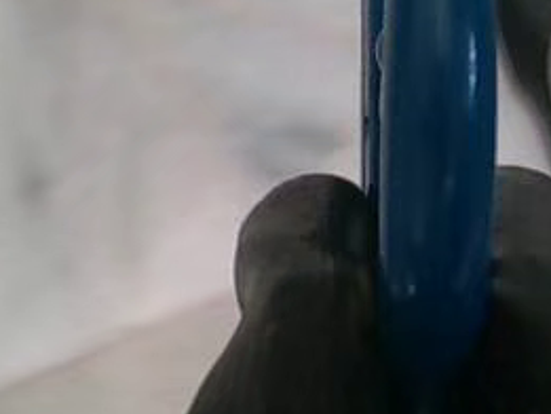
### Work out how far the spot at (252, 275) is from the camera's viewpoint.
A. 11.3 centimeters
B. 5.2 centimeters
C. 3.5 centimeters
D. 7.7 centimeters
D.

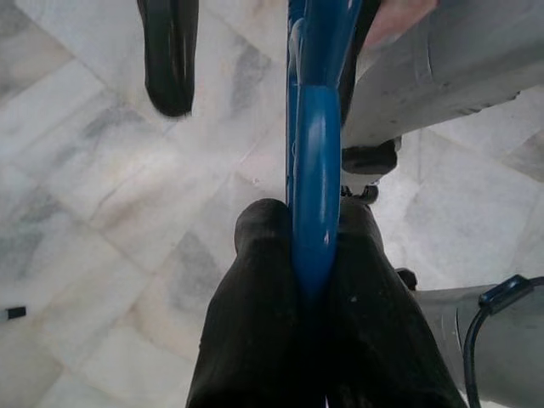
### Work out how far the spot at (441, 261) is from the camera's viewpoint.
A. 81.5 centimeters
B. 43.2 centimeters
A.

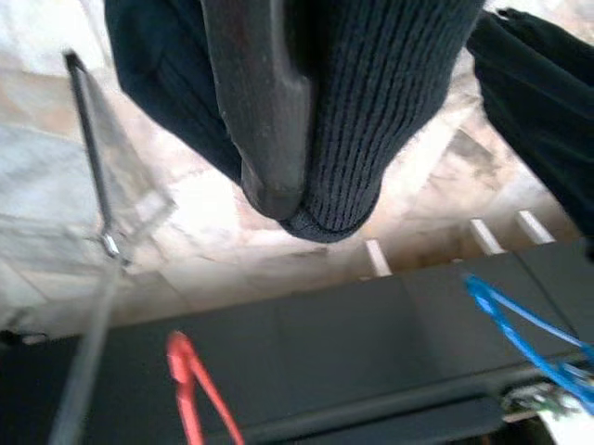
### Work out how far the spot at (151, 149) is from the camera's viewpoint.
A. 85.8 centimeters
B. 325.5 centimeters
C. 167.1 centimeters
A.

